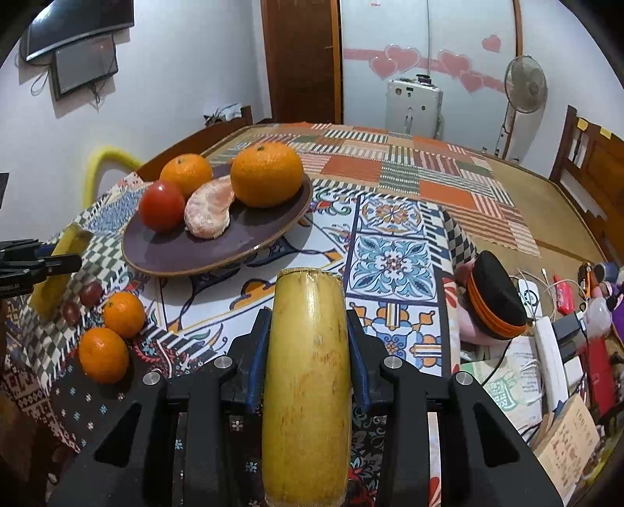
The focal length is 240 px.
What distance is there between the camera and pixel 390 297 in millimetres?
154

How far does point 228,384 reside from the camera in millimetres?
70

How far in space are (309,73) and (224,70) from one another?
3.019ft

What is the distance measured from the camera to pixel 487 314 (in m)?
0.242

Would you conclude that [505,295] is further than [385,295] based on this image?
Yes

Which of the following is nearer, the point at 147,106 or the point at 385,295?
the point at 385,295

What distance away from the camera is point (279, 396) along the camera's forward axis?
3.17 inches

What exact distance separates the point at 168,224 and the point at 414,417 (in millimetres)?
226

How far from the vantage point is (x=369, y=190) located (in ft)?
2.041

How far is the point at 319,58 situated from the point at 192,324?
2740mm

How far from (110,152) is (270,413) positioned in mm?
1503

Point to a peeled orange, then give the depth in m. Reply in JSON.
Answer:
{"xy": [209, 213], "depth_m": 0.200}

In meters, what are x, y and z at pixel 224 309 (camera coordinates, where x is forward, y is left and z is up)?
(0.155, 0.054, -0.034)

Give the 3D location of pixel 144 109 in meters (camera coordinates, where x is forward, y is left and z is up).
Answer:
(1.056, 1.017, 0.949)

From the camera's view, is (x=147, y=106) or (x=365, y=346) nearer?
(x=365, y=346)

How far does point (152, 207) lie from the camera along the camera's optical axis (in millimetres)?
181

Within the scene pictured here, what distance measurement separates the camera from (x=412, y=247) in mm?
186

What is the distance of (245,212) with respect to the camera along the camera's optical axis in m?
0.219
